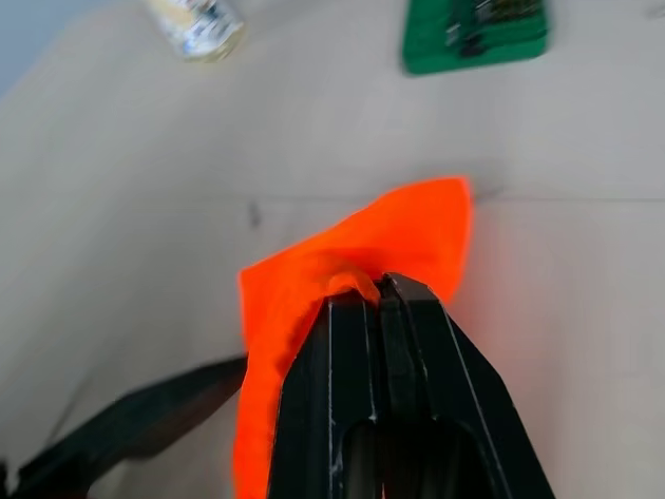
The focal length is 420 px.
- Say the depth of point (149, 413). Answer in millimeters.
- 135 mm
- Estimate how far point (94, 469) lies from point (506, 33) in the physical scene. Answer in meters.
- 0.348 m
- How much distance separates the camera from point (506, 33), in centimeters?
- 29.7 cm
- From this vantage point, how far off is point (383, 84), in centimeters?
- 33.1 cm
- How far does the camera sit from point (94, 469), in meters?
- 0.137 m
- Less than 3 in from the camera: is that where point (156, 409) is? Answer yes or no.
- no
